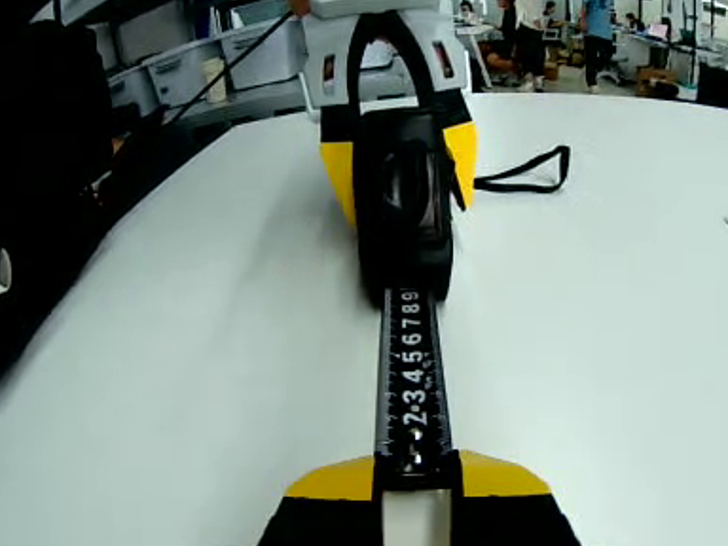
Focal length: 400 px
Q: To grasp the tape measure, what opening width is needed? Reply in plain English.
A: Somewhere near 2.4 centimetres.
